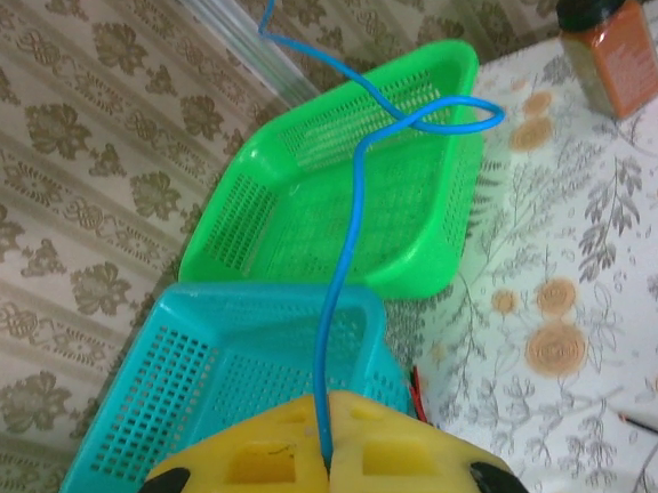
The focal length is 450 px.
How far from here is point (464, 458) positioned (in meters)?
0.065

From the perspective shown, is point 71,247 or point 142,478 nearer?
point 142,478

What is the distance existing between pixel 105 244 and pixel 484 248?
1.450ft

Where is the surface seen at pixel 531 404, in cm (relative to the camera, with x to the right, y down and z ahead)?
(13.6, 10.7, 29.8)

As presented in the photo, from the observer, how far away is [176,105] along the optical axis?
2.042ft

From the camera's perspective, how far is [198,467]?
2.51 inches

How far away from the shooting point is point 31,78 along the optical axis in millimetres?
501

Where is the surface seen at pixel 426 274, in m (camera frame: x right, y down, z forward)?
(0.076, 0.022, 0.347)

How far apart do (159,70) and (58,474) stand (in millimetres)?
521

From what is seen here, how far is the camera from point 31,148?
497mm

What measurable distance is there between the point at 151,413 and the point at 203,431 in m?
0.063

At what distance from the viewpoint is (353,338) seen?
356 millimetres

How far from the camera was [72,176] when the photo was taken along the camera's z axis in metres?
0.525

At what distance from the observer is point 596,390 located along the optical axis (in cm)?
27.8

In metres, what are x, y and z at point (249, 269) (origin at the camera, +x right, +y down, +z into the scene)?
(-0.110, 0.033, 0.614)

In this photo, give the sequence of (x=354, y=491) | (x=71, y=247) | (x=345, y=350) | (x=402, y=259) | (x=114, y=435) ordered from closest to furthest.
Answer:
(x=354, y=491) → (x=402, y=259) → (x=345, y=350) → (x=114, y=435) → (x=71, y=247)

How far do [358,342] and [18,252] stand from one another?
0.393 meters

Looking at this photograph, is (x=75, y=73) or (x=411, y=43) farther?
(x=411, y=43)

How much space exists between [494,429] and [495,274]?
125 mm

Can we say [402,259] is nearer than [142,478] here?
Yes

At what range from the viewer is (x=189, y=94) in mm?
638

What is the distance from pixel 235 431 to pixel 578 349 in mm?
291

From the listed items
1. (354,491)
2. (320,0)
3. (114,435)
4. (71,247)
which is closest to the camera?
(354,491)
